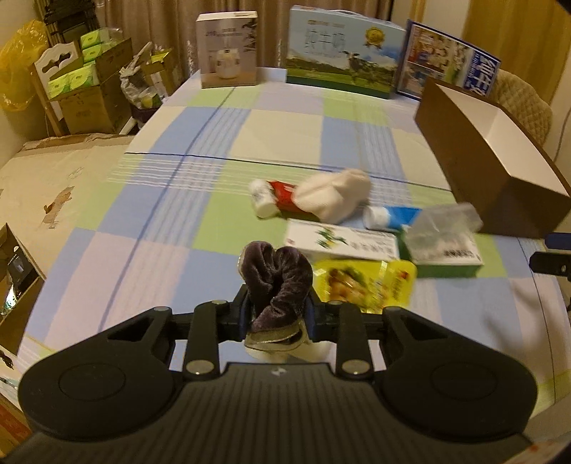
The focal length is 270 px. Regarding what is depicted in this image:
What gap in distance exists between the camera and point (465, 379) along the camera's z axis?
0.151 feet

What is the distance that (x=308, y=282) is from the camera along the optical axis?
5.39 inches

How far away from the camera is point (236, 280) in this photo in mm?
275

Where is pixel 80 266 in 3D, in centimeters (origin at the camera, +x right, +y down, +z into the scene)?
(-24.8, 5.0, 26.4)

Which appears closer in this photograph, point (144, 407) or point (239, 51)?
point (144, 407)

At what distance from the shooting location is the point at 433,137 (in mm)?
449

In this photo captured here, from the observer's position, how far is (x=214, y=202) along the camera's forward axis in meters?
0.344

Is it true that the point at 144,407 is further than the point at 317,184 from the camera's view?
No

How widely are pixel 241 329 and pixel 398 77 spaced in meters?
0.754

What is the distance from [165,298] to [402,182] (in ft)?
1.233

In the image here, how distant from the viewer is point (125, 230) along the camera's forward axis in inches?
12.05

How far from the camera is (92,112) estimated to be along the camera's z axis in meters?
0.876

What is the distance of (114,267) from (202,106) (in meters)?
0.391

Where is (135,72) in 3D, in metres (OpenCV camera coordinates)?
(-0.619, -0.664, 0.883)

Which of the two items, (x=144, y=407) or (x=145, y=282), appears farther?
(x=145, y=282)

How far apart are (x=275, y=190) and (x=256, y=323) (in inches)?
8.89

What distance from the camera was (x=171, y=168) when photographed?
386 mm
